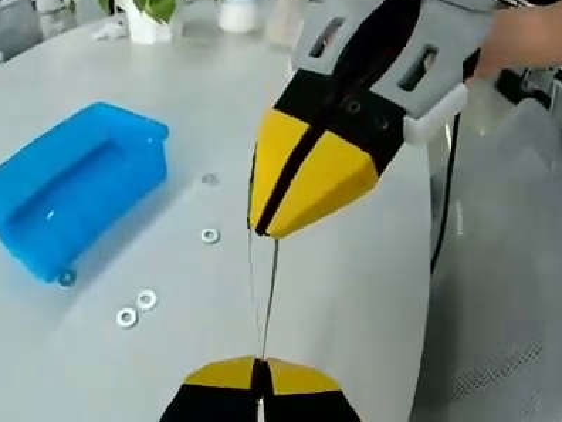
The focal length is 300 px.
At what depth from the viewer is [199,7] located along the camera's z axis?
930mm

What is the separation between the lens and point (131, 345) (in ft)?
0.56

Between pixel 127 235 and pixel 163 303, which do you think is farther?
pixel 127 235

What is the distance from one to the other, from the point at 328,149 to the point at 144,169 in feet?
0.62

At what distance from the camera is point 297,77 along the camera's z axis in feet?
0.40

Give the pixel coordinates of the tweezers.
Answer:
[273,284]

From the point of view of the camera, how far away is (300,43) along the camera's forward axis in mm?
124

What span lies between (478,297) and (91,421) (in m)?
0.32

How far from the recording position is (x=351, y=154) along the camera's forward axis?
0.10 m

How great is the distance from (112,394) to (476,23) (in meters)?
0.28

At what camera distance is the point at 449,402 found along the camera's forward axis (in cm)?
16.7

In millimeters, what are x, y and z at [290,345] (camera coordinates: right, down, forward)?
(7, 91, 188)

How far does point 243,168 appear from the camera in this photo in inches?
11.93

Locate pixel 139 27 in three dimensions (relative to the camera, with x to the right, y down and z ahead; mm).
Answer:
(-327, -436, 554)

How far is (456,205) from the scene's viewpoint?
30.3cm

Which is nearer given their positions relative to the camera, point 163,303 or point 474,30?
point 474,30

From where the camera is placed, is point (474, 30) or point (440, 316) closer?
point (474, 30)

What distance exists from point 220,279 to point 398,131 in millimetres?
165
